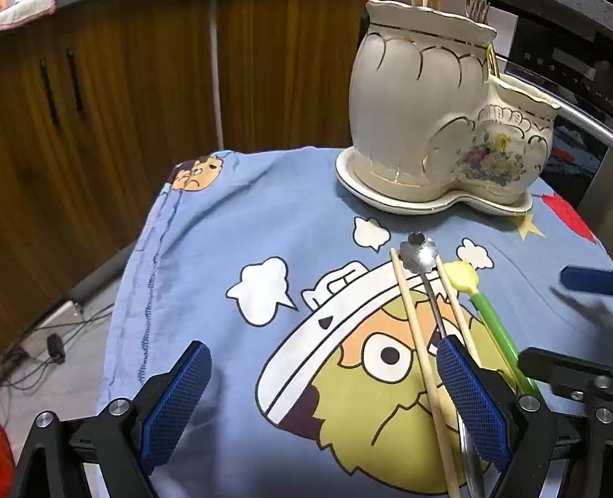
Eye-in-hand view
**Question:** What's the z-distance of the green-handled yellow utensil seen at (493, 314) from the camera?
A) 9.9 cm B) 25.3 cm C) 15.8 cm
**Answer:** C

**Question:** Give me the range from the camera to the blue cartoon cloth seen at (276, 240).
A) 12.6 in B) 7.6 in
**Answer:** B

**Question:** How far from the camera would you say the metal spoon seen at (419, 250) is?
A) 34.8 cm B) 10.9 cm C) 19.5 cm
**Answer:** C

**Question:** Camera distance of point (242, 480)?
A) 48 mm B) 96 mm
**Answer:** B

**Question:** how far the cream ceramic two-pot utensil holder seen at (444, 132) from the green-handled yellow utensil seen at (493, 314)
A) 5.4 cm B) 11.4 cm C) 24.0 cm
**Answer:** B

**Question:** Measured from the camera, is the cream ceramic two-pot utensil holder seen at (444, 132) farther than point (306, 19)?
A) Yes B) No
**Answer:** B

